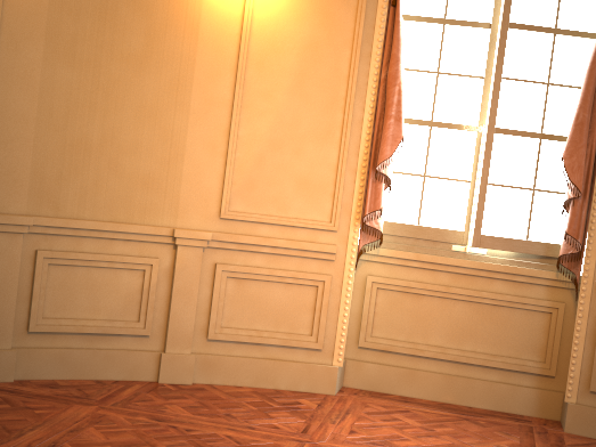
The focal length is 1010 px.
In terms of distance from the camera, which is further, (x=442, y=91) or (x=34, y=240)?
(x=442, y=91)

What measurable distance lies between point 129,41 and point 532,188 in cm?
248

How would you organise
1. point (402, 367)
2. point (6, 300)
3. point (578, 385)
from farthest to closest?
point (402, 367) → point (578, 385) → point (6, 300)

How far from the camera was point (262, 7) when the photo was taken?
19.1ft

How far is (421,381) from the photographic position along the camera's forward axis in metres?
6.17

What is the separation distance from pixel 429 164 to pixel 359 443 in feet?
6.21

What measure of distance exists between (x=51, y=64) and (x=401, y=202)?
221 centimetres

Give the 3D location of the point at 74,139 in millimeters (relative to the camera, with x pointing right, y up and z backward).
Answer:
(-1209, 454, -5515)

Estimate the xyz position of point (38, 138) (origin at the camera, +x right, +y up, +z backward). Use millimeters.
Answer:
(-1379, 451, -5414)

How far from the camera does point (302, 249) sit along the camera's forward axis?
592cm

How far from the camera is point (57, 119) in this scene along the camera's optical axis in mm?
5456

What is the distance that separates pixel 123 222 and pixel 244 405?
1.22 meters

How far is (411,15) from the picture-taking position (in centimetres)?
612

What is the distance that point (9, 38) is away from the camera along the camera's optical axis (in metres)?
5.27

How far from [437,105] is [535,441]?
2.06 metres

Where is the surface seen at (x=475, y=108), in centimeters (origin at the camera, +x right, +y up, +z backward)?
(107, 69, -607)

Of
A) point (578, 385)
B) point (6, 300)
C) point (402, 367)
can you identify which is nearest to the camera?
point (6, 300)

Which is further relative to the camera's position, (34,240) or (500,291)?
(500,291)

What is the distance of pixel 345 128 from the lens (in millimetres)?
5912

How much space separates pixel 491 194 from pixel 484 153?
9.8 inches

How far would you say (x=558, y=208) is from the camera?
19.6 ft

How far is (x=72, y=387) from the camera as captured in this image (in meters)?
5.47
